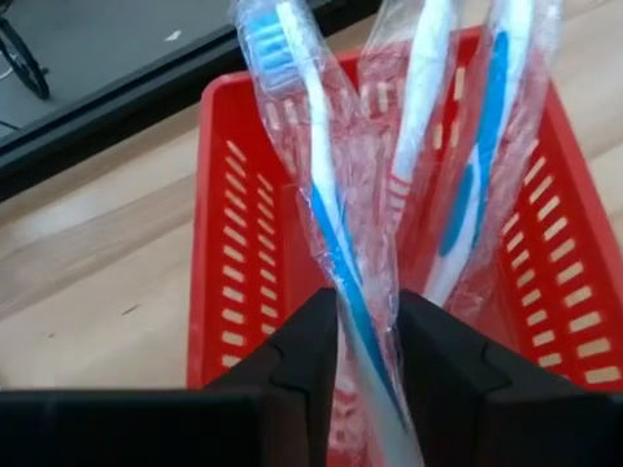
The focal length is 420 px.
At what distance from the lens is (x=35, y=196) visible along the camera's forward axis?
0.736 feet

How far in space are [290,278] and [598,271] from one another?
107mm

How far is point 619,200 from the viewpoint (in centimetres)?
16.1

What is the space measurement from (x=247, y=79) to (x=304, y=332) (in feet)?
0.337

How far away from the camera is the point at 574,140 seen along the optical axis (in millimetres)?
115

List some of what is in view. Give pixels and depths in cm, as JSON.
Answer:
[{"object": "red bin", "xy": [234, 247], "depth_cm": 14.1}]

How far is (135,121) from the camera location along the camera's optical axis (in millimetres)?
222

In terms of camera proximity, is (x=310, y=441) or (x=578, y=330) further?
(x=578, y=330)

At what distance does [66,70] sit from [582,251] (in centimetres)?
182.9

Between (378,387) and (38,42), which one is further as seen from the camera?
(38,42)

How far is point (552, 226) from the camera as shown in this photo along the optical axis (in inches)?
4.89

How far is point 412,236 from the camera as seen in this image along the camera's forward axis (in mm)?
117

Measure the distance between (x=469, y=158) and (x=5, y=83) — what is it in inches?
77.30

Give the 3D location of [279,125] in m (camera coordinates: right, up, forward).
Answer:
(-0.009, 0.032, 0.124)

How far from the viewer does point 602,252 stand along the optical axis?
10.1cm

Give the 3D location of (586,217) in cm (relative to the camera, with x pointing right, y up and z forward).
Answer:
(7.2, 0.4, 10.6)

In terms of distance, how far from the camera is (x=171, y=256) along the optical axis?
0.193 metres

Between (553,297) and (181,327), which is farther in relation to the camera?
(181,327)
